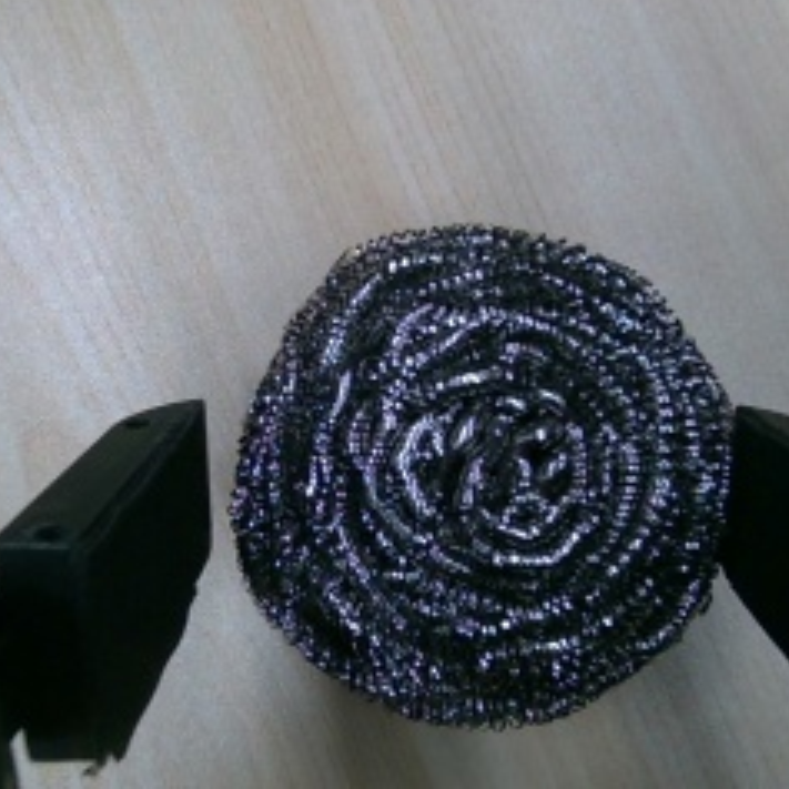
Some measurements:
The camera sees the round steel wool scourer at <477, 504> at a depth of 8 cm.
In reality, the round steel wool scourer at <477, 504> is 6 cm wide.
